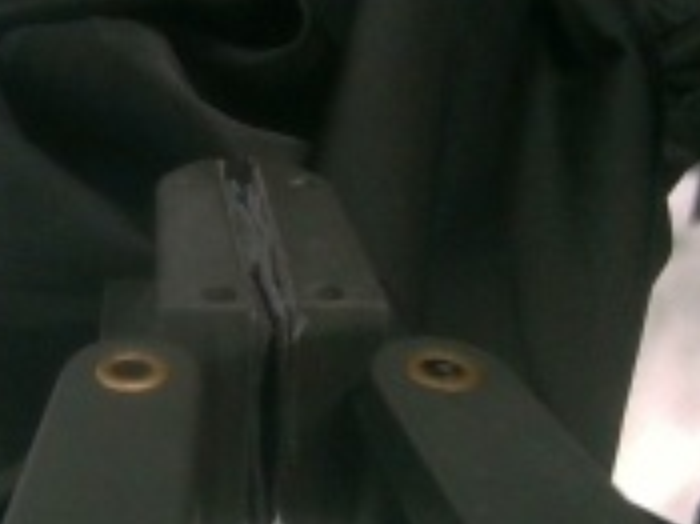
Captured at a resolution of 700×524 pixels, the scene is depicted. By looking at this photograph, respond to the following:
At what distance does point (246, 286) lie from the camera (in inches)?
3.22

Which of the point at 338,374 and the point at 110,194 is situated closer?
the point at 338,374

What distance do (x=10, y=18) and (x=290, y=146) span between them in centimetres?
5.9

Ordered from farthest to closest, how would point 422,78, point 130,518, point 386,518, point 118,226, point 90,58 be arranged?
point 422,78, point 90,58, point 118,226, point 386,518, point 130,518

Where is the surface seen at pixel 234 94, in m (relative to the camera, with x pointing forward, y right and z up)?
(0.172, -0.023, 0.034)

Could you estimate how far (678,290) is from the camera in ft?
0.727

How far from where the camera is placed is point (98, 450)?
6.2 centimetres

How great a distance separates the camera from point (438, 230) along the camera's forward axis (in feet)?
0.582

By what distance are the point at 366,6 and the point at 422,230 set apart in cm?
5.0

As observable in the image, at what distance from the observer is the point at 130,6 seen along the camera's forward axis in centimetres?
16.4

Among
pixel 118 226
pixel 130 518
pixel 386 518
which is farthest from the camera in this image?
pixel 118 226

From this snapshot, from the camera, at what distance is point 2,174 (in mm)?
124

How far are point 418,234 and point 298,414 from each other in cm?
9.5

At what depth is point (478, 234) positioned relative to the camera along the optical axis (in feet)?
0.603

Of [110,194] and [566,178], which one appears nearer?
[110,194]

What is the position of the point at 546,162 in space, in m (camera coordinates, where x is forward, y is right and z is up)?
(0.199, 0.041, 0.022)

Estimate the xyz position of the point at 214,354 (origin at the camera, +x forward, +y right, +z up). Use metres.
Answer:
(0.078, -0.012, -0.008)

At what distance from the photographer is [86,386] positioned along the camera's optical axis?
6.8 cm

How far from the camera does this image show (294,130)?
17.5cm

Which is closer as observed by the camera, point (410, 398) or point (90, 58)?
point (410, 398)

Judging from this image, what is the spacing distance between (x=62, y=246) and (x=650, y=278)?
0.439ft

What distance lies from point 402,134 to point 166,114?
0.048 m

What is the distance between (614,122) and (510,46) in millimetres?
28
